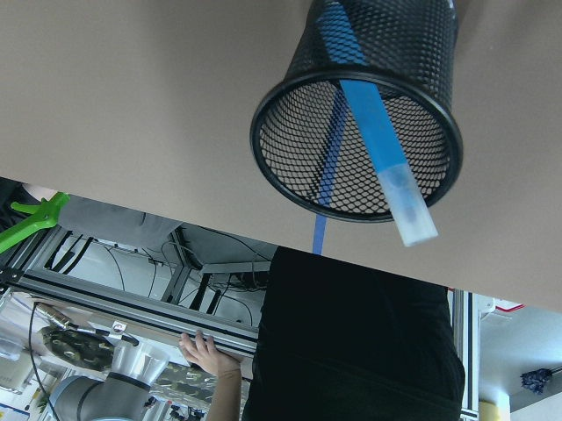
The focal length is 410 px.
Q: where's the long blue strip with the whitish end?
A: It's inside the black mesh cup, with its whitish end sticking out past the rim.
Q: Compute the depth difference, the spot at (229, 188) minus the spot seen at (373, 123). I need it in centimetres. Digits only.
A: 20.0
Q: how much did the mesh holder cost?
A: Can't tell the price from a photo.
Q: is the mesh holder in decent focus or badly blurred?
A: decent focus, mesh and rim are clear
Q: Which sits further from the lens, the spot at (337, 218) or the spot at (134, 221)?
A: spot at (134, 221)
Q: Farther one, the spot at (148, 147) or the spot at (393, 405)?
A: spot at (393, 405)
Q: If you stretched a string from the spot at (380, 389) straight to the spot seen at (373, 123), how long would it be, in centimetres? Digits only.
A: 61.2
